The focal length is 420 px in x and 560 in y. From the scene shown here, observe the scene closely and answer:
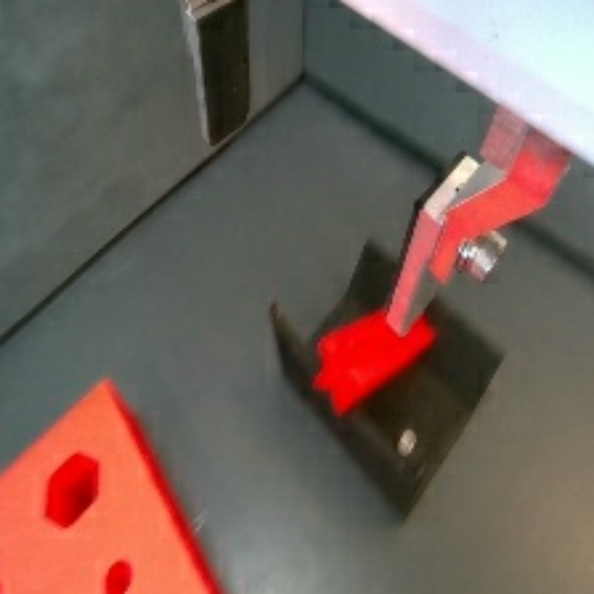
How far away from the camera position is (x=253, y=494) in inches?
11.79

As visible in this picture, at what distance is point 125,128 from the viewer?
1.359 feet

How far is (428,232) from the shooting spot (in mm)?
103

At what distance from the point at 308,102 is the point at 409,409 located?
0.306 m

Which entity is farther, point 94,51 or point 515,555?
point 94,51

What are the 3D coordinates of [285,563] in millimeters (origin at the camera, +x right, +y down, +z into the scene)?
(-8, 133, 278)

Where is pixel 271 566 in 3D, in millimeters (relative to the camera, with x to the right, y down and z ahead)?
(-17, 135, 278)

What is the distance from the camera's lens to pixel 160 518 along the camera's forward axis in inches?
9.76

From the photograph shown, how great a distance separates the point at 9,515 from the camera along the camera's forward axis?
0.256 m

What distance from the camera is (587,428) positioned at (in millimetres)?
299

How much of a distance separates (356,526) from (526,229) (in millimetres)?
250

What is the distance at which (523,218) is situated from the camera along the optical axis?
1.230 ft

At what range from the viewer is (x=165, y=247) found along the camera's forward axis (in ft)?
1.352

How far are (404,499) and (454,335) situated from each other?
10.0cm

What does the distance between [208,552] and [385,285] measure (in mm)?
199

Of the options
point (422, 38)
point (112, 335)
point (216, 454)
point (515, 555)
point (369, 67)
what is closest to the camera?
point (422, 38)

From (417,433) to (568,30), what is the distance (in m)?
0.265

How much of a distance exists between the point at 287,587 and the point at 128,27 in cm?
41.0

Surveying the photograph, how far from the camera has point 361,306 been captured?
35.1 cm

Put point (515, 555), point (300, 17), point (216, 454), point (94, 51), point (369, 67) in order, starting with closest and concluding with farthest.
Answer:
point (515, 555), point (216, 454), point (94, 51), point (369, 67), point (300, 17)

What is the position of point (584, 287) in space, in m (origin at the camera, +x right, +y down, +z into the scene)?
(0.236, -0.006, 0.348)

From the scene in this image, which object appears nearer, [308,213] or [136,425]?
[136,425]

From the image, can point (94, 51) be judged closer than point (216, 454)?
No
